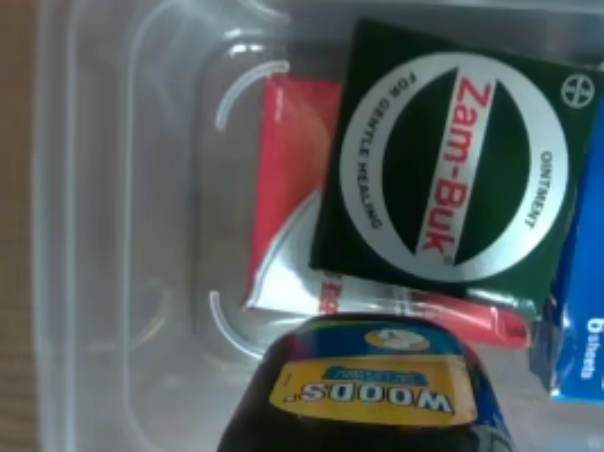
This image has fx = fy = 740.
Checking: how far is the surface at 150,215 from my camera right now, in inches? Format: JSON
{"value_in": 9.9}
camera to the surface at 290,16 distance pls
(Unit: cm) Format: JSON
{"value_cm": 23.9}
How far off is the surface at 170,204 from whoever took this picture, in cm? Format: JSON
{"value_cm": 25.0}
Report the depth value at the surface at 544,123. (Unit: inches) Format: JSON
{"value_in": 6.9}
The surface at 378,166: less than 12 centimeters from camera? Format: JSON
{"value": false}
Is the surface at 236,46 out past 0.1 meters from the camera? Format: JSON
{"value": true}
